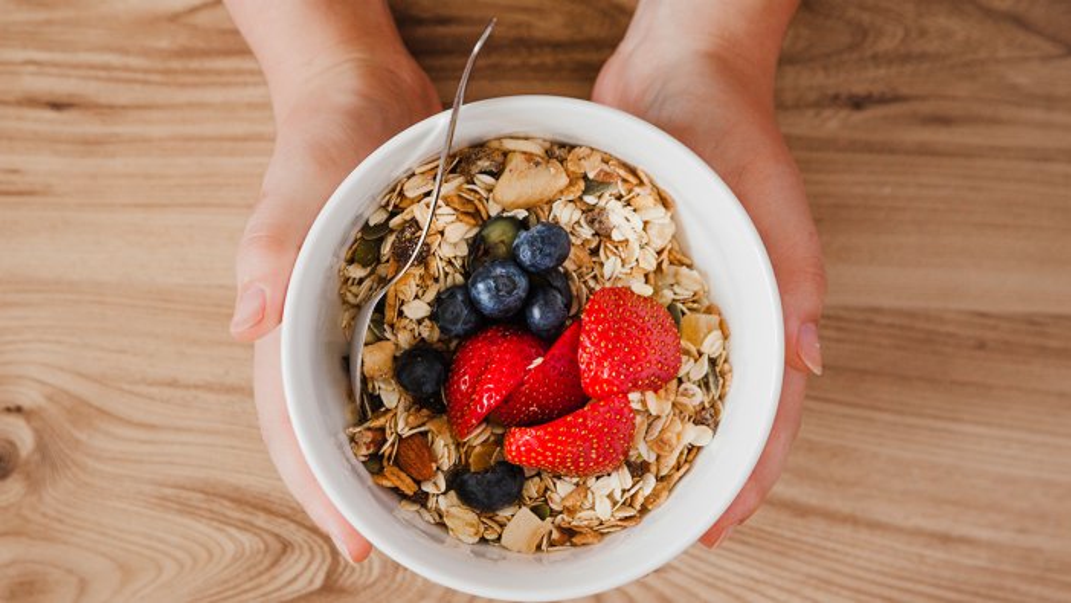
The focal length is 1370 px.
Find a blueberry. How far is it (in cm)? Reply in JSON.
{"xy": [490, 487], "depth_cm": 39.0}
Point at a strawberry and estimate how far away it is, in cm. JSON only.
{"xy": [575, 440], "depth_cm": 38.3}
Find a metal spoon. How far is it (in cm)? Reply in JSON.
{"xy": [423, 235], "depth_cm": 38.4}
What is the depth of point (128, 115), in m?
0.49
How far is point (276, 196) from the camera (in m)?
0.42
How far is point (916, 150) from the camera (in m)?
0.50
